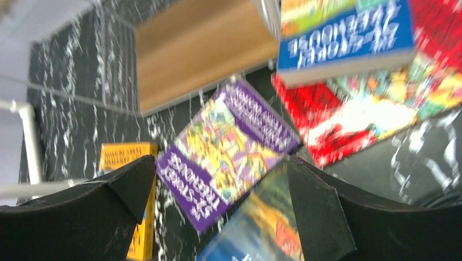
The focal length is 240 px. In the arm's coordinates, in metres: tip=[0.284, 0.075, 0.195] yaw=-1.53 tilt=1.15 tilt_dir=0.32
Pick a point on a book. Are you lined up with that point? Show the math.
Book: pixel (236, 138)
Spot straight below the gripper: (293, 169)
Error right in the picture ≈ -0.075 m
Error up in the picture ≈ 0.044 m
Picture right, in the arm's axes = (cos(yaw), sin(yaw)) = (cos(-1.53), sin(-1.53)) = (0.041, -0.999)
Picture up, in the arm's axes = (-sin(yaw), cos(yaw)) = (0.999, 0.041)
Move = error right × picture right + error up × picture up = -0.075 × (0.041, -0.999) + 0.044 × (0.999, 0.041) = (0.041, 0.077) m
Target = tip + move = (0.284, 0.075) + (0.041, 0.077) = (0.325, 0.152) m
Length of the move = √(0.041² + 0.077²) = 0.087 m
Lined up (within 0.02 m)? 0.087 ≥ 0.02, so no
